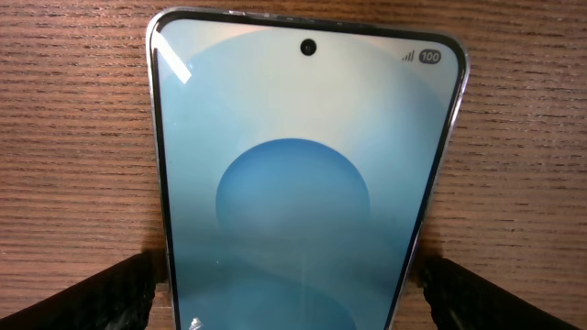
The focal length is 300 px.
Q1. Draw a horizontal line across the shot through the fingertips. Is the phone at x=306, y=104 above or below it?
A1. Above.

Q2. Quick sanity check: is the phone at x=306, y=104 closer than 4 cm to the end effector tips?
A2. No.

